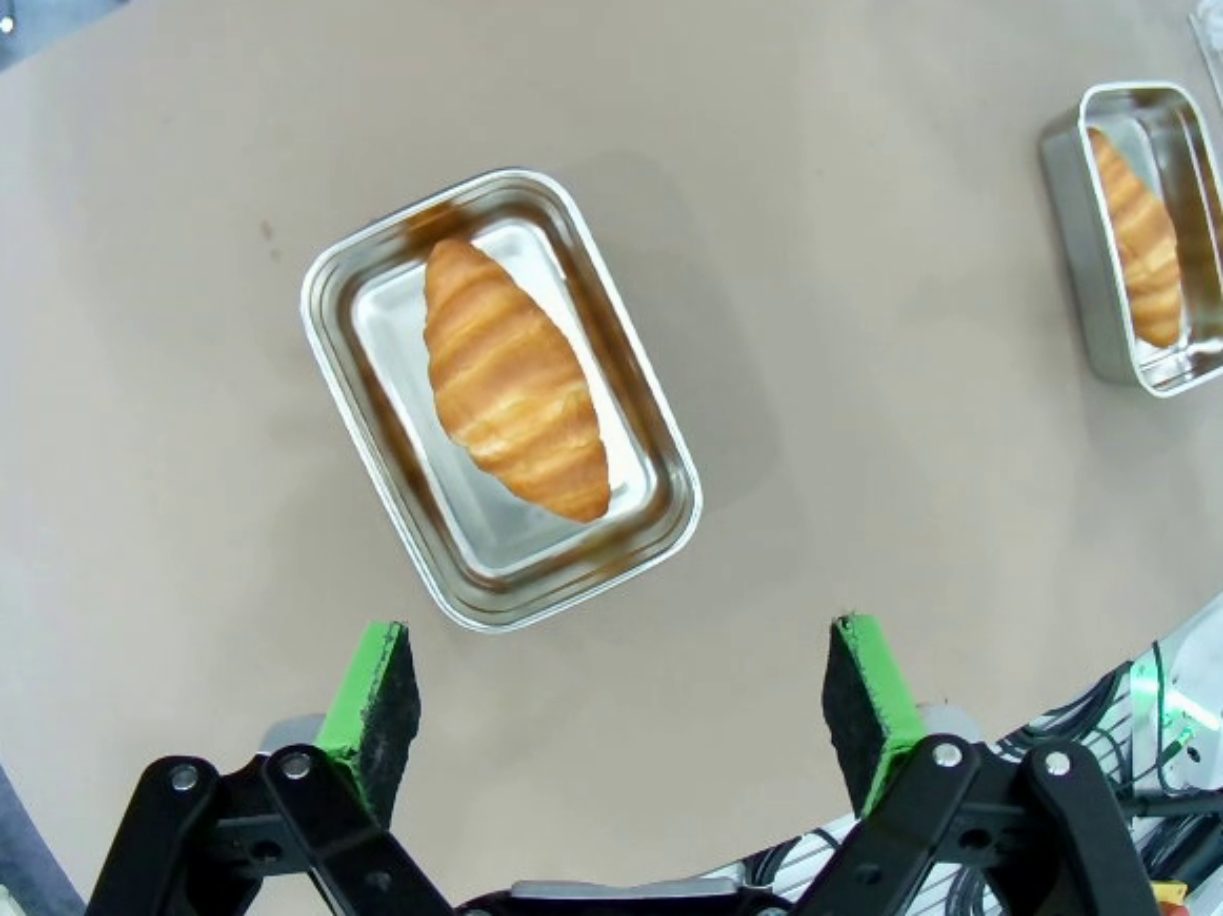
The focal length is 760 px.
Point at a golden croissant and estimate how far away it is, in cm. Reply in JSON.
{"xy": [508, 382], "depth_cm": 32.9}
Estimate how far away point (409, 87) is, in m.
0.35
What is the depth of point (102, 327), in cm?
34.7
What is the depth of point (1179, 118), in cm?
35.8
